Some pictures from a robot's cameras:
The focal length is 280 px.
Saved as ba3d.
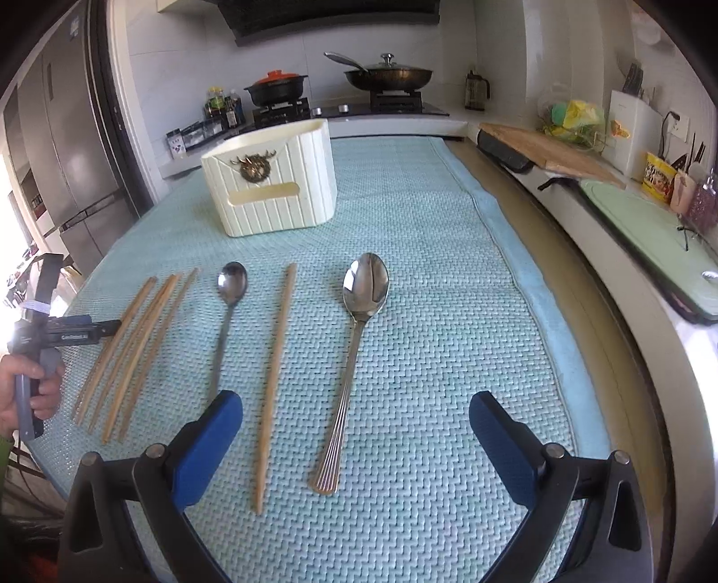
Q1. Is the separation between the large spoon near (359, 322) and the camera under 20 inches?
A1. Yep

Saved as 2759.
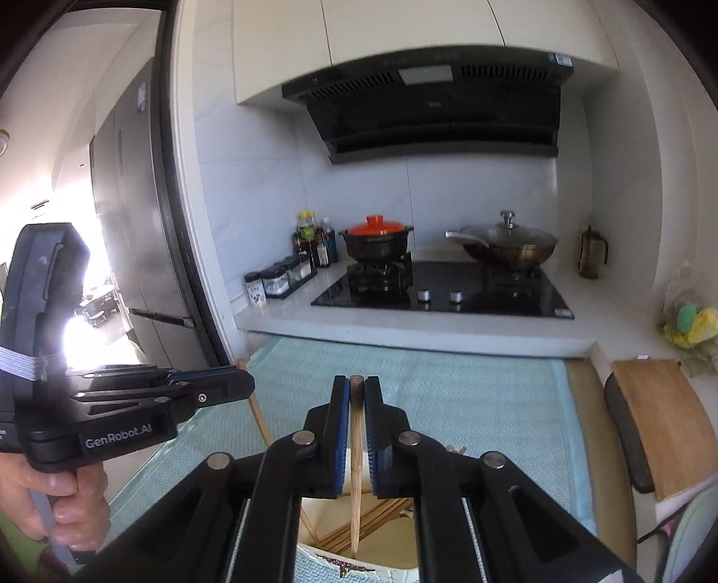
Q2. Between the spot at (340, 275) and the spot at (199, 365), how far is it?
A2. About 27.5 inches apart.

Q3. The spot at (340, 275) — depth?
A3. Depth: 41.5 inches.

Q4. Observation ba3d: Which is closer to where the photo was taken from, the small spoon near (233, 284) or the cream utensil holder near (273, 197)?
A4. Pretty sure it's the small spoon.

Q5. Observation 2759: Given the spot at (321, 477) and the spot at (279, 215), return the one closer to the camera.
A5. The spot at (321, 477) is nearer the lens.

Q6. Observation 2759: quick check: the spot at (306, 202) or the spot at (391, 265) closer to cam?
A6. The spot at (391, 265) is nearer.

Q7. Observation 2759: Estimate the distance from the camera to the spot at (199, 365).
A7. The camera is 39.4 inches from the spot at (199, 365).

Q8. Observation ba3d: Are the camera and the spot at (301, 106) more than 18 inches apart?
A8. Yep

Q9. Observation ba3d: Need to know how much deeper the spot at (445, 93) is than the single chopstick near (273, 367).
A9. Approximately 28.5 inches.

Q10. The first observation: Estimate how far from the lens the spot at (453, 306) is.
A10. Somewhere near 9.3 inches.

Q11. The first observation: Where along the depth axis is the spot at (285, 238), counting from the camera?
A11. 13.3 inches from the camera.

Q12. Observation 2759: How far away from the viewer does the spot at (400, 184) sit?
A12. Looks like 40.3 inches.

